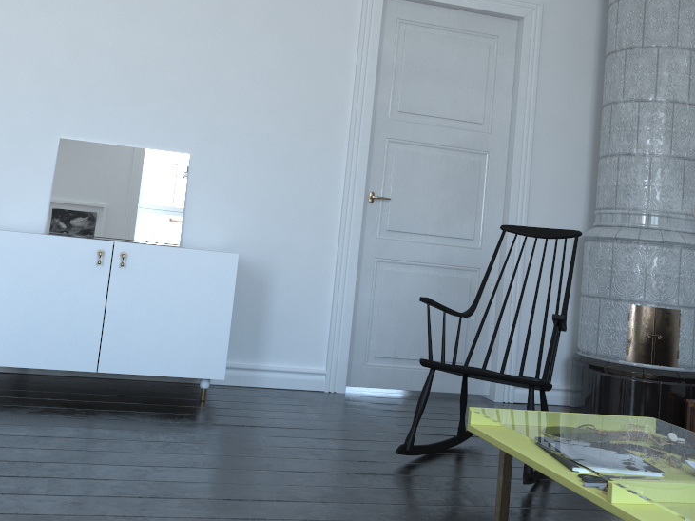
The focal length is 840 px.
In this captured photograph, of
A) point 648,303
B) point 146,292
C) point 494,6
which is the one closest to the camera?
point 146,292

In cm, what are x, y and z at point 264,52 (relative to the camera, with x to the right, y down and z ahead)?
(-48, -119, 470)

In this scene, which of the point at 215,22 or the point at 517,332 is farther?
the point at 517,332

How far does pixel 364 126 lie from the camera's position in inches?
191

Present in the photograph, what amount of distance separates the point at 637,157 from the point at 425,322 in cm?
156

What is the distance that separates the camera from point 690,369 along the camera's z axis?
4.71 metres

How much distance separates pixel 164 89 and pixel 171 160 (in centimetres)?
40

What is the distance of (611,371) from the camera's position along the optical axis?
4748mm

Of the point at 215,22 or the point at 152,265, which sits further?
the point at 215,22

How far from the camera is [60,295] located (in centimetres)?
393

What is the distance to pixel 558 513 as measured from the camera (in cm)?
297

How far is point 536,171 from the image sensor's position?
5192mm

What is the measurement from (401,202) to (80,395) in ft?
6.89

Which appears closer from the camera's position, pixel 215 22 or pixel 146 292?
pixel 146 292

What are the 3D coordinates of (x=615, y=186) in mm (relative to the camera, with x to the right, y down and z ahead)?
(1549, -428, 4858)

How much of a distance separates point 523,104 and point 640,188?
87 centimetres

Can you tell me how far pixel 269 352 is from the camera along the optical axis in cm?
478

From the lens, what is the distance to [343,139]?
4.85 metres

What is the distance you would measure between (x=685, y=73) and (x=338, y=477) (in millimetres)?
3116

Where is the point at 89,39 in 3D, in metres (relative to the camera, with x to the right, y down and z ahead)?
(-1.41, -1.20, 4.43)

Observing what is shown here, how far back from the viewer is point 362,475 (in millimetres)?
3178

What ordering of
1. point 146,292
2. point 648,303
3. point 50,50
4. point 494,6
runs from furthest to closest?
point 494,6 > point 648,303 > point 50,50 > point 146,292

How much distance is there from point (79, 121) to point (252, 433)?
77.3 inches
